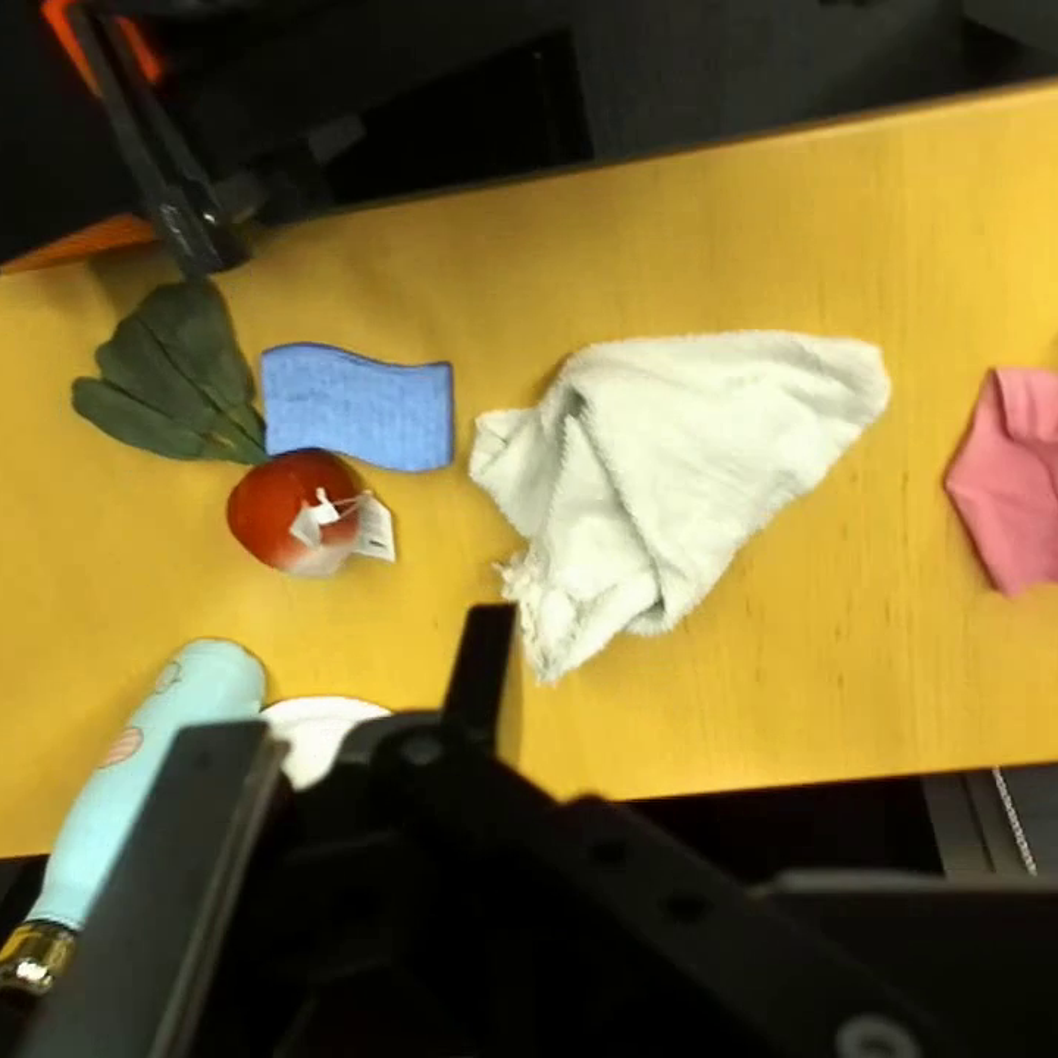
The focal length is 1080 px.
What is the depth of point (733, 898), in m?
0.086
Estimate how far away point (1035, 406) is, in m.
0.620
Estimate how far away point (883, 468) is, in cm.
65.7
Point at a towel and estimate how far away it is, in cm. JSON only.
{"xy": [694, 428], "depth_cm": 59.9}
